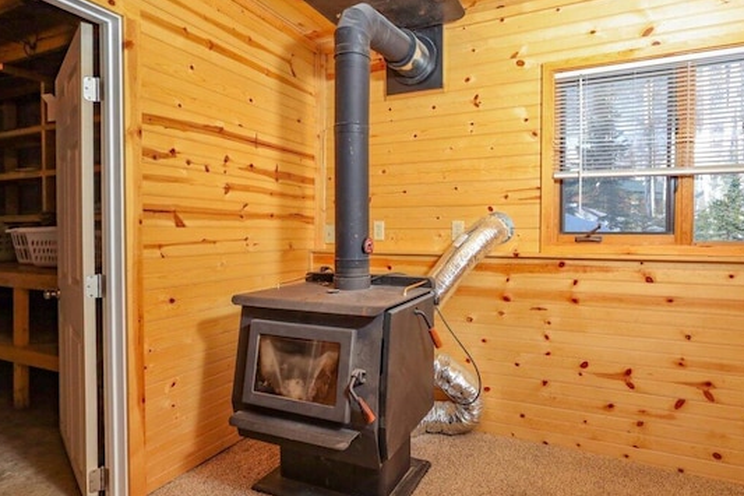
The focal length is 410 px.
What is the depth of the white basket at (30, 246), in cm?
231.2
